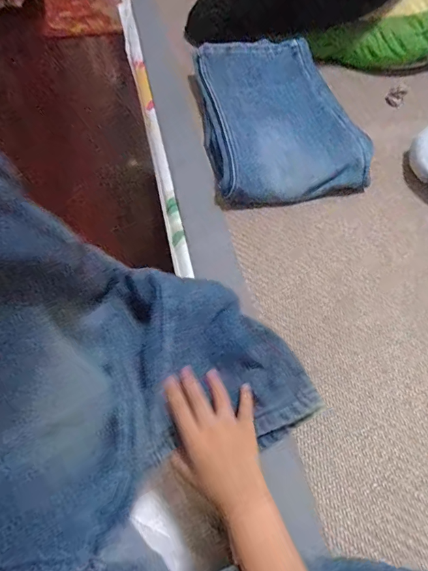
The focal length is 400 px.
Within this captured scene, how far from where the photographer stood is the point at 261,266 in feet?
1.71

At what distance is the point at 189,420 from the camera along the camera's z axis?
36.7 centimetres

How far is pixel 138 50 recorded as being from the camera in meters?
0.87

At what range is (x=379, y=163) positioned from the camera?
652 millimetres

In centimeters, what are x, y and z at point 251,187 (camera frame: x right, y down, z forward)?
(5.2, -13.7, 55.0)

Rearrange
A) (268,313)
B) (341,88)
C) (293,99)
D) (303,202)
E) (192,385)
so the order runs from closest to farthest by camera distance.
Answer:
1. (192,385)
2. (268,313)
3. (303,202)
4. (293,99)
5. (341,88)

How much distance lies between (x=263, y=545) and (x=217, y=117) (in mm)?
564

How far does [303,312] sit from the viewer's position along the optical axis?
485mm

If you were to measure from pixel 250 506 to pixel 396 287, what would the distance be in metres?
0.33

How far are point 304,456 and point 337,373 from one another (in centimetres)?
9.9

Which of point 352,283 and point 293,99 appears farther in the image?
point 293,99

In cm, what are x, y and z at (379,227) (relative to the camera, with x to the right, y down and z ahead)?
(23.7, -8.3, 56.9)

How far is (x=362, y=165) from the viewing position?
1.900 feet

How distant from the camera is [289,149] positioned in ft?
1.98

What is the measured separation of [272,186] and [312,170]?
0.07 metres

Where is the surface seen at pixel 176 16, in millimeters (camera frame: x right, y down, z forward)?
(-112, -800, 1178)

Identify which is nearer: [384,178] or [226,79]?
[384,178]

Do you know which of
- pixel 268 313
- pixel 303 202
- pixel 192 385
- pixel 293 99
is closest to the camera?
pixel 192 385

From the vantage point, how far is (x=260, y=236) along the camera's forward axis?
0.55 metres

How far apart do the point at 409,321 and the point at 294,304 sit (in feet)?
0.46

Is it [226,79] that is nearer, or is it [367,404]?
[367,404]

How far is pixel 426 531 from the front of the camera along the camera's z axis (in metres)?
0.35

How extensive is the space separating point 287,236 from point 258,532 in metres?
0.36
